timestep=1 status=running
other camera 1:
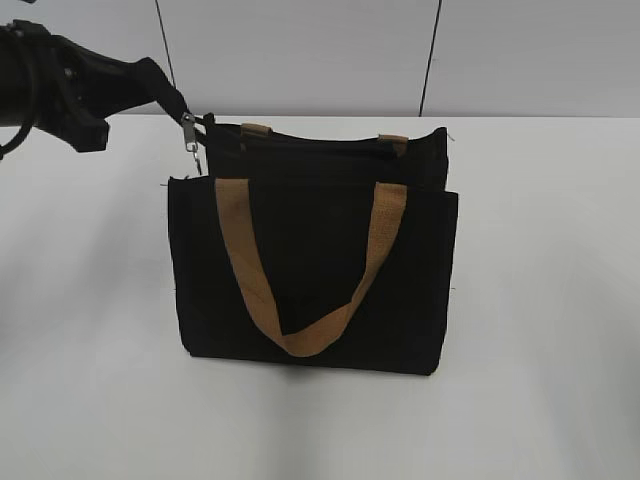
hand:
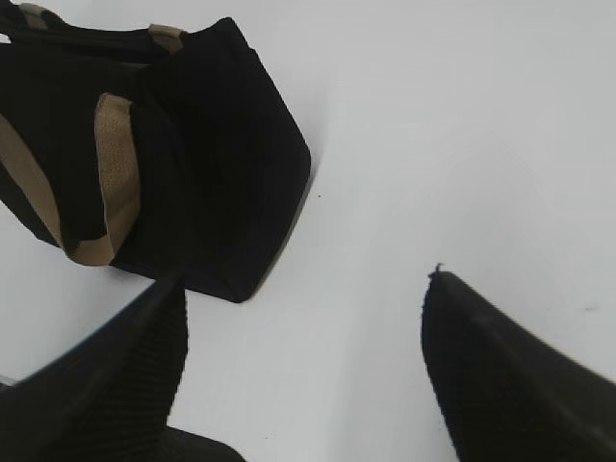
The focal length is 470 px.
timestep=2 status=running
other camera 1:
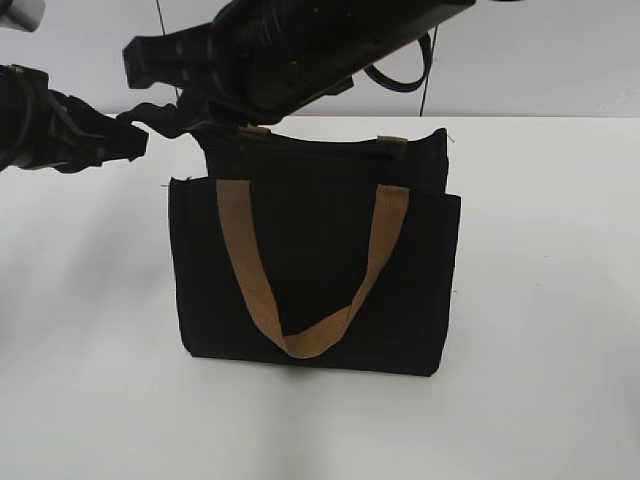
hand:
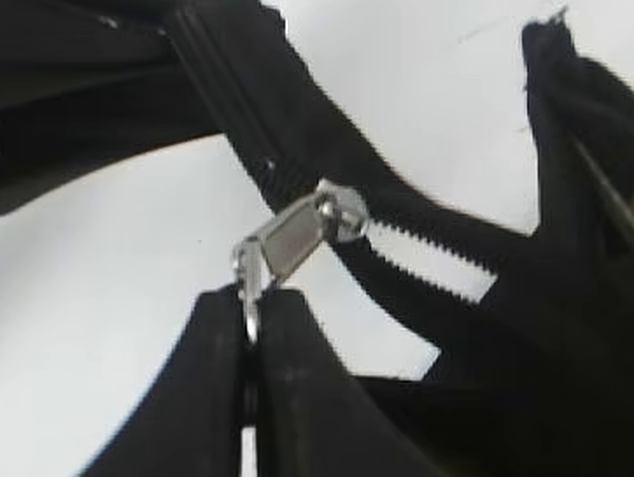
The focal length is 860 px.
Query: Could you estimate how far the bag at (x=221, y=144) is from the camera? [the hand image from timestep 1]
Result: The camera is 32.0 centimeters from the bag at (x=221, y=144).
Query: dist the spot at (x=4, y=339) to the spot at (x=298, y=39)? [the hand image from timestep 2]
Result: They're about 20.6 centimeters apart.
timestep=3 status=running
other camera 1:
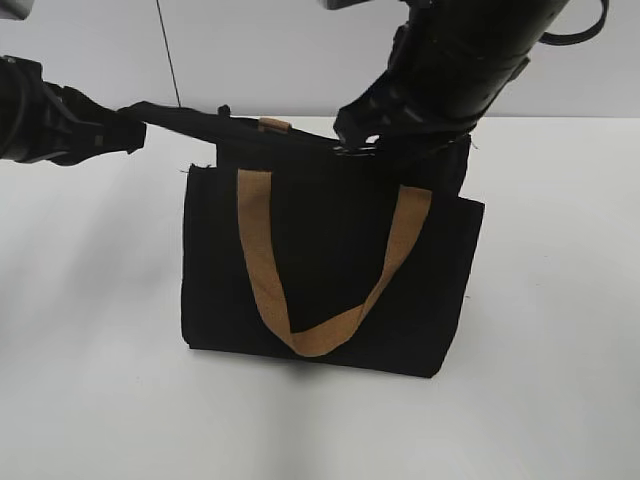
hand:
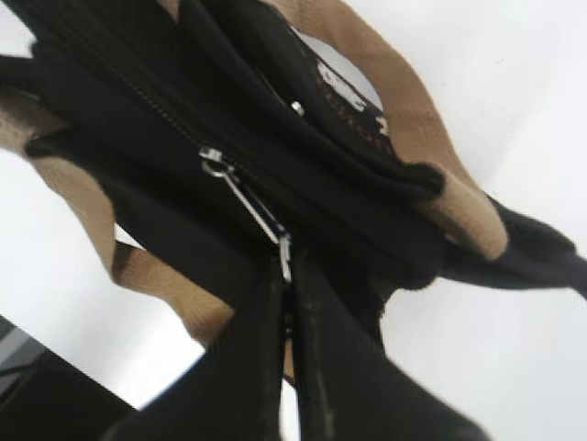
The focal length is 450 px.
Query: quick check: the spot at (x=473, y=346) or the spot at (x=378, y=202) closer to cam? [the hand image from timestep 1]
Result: the spot at (x=473, y=346)
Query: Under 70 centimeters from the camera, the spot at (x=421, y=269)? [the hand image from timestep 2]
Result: yes
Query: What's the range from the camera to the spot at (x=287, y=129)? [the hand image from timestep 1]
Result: Maybe 38.5 centimeters.
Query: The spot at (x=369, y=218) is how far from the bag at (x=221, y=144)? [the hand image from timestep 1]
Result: ~16.6 centimeters
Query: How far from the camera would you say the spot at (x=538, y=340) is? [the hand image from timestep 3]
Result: Approximately 31.5 centimeters.
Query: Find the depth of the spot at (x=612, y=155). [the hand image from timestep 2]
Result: Close to 17.7 centimeters.
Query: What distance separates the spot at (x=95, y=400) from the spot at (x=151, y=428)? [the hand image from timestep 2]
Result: 32.6 centimeters
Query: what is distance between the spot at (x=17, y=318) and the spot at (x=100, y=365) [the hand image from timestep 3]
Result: Roughly 6.6 centimeters in a straight line.
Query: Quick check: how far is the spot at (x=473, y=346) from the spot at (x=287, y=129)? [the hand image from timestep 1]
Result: Approximately 31.2 centimeters.
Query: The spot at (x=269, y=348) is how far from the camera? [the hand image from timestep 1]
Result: About 38.5 centimeters from the camera.
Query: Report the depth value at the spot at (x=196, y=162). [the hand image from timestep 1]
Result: The spot at (x=196, y=162) sits about 30.3 centimeters away.
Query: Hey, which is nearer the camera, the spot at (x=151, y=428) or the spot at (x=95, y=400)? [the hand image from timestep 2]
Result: The spot at (x=151, y=428) is closer to the camera.
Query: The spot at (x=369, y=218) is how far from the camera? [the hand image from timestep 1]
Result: That's 42.9 centimeters.
